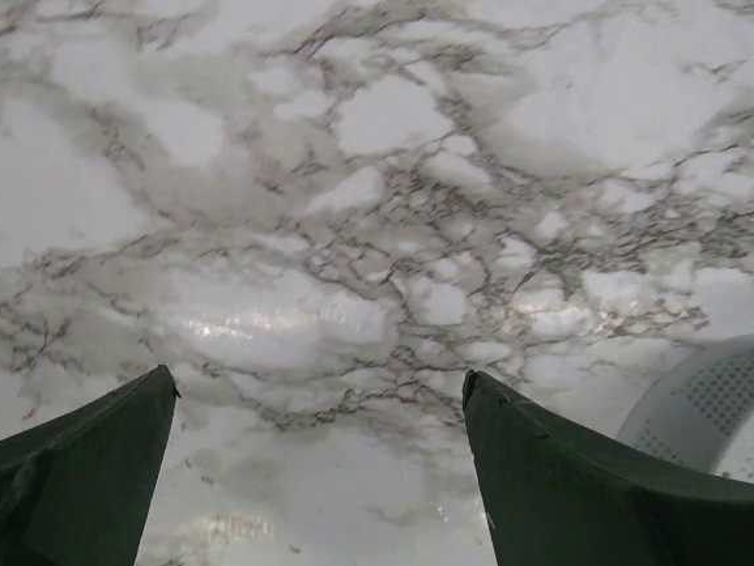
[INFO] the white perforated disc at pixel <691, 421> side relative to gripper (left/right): right
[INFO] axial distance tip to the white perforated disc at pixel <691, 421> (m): 0.04
